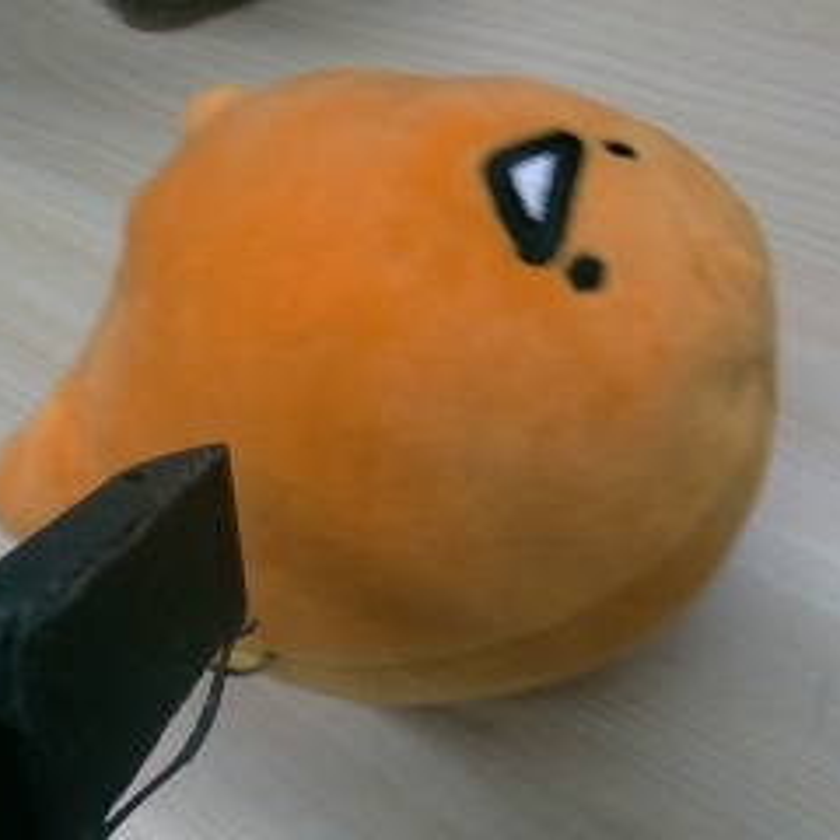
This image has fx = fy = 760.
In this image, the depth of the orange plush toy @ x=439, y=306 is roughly 11 cm.
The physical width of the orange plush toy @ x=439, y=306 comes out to 11 cm.
